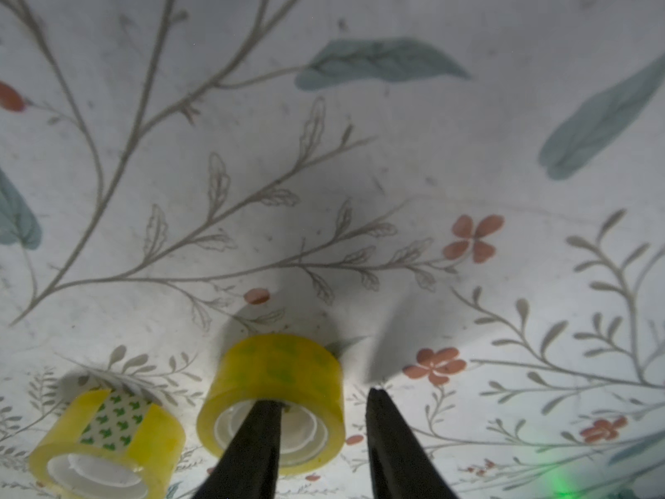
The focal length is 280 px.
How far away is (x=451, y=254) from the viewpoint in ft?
0.259

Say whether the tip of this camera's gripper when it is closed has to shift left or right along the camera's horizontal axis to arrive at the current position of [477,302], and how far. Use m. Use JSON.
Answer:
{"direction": "right", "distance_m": 0.045}

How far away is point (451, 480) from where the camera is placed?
136 mm

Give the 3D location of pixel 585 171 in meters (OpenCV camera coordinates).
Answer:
(0.061, -0.017, 0.068)

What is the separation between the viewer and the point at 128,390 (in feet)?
0.360

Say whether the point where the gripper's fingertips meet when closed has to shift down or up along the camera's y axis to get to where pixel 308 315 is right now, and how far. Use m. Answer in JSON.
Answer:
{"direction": "up", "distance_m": 0.029}

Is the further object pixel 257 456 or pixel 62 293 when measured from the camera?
pixel 62 293

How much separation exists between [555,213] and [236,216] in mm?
83

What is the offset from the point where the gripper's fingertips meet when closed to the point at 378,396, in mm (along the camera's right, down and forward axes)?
(15, -6, -8)

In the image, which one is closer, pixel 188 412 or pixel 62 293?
pixel 62 293

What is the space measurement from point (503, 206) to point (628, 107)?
30 millimetres

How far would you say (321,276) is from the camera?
0.083 metres

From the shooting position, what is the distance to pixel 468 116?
0.063m

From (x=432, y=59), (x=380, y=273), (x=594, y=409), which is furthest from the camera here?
(x=594, y=409)

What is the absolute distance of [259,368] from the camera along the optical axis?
8.5 centimetres

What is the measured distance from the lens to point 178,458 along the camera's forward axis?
0.392ft

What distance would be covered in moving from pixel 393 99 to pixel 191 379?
0.111 m

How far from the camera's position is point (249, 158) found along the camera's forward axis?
0.067 m

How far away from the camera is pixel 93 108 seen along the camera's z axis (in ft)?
0.204

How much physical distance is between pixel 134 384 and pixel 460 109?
139 millimetres

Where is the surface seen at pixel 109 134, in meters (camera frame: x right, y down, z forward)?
(-0.053, -0.025, 0.065)

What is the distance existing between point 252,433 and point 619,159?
0.358ft

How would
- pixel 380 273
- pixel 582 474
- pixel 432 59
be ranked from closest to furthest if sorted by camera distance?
pixel 432 59 → pixel 380 273 → pixel 582 474

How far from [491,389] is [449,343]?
2.9cm

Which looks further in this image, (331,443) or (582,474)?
(582,474)

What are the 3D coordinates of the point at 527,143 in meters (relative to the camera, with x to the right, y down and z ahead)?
(0.045, -0.023, 0.065)

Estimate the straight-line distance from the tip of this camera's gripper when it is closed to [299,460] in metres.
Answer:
0.022
